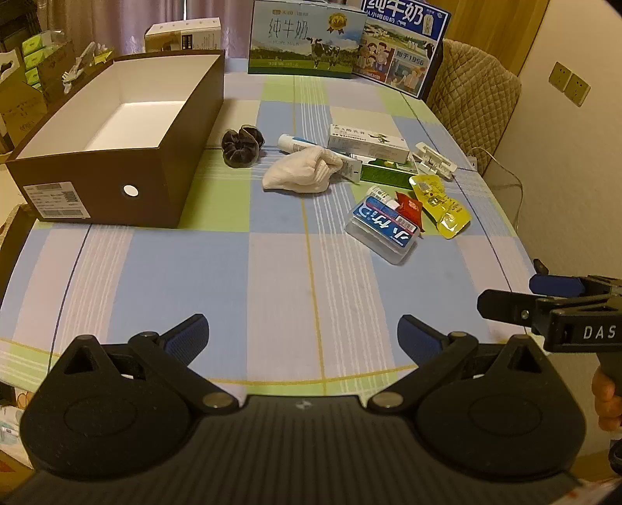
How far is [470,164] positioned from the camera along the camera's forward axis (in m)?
0.506

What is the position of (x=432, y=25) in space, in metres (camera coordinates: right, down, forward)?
(0.306, -0.526, 0.487)

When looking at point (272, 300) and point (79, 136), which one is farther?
point (79, 136)

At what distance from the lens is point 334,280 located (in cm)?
30.4

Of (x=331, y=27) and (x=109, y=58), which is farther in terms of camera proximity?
(x=109, y=58)

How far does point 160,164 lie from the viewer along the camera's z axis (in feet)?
0.781

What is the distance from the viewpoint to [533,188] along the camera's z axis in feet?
2.384

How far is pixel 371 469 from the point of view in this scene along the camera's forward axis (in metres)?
0.040

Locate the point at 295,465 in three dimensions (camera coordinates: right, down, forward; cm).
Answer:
(-0.1, 3.9, 4.1)

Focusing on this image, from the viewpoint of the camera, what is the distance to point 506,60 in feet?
2.097

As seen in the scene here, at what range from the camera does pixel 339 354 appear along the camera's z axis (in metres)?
0.255

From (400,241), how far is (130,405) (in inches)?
11.92

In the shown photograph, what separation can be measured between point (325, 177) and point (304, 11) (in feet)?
1.457

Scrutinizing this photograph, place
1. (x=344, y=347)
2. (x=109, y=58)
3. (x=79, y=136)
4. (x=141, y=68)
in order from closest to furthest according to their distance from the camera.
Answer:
(x=344, y=347), (x=79, y=136), (x=141, y=68), (x=109, y=58)

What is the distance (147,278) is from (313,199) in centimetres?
22.5

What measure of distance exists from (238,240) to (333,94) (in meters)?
0.445

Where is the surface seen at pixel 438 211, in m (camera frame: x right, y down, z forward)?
(0.193, -0.050, 0.380)

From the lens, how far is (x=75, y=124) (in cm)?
32.8

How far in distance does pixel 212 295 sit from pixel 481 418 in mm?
260

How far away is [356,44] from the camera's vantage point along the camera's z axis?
56.7 cm

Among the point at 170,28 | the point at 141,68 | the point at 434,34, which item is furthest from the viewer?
the point at 434,34

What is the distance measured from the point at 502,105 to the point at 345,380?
1021 millimetres

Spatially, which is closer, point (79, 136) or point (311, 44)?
point (79, 136)
